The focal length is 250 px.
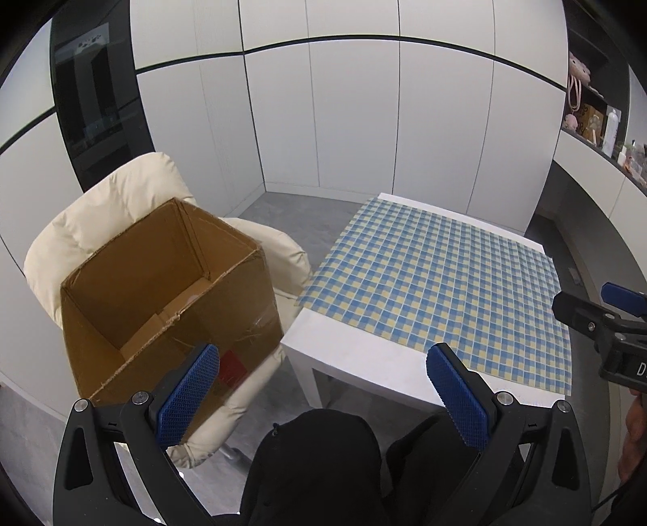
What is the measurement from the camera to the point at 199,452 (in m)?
0.300

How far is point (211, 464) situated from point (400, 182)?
1.604m

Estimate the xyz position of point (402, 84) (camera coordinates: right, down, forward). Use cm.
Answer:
(40.2, -93.6, 91.8)

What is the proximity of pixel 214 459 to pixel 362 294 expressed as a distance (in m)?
0.723

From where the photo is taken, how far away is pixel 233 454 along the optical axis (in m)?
0.512

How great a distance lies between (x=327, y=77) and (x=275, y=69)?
0.325m

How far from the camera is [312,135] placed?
1306 mm

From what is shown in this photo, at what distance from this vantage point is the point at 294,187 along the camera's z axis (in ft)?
5.351

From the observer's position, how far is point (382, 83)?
3.118 ft

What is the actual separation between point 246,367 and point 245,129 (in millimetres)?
1454

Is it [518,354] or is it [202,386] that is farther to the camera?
[518,354]

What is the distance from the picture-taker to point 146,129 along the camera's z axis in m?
0.716

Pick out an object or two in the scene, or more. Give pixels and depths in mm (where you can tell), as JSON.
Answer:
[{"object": "open brown cardboard box", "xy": [170, 291], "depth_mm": 489}, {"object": "cream padded chair", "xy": [121, 194], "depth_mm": 462}, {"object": "dark shelf", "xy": [598, 59]}, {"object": "white table", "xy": [364, 360], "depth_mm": 364}]

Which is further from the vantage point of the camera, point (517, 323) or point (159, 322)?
point (159, 322)

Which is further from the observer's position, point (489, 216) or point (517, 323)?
point (489, 216)

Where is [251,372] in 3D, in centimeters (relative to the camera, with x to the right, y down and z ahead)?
(-12.5, 17.7, 40.7)

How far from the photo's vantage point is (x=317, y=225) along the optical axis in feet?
4.581

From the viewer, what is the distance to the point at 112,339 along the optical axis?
0.378 m
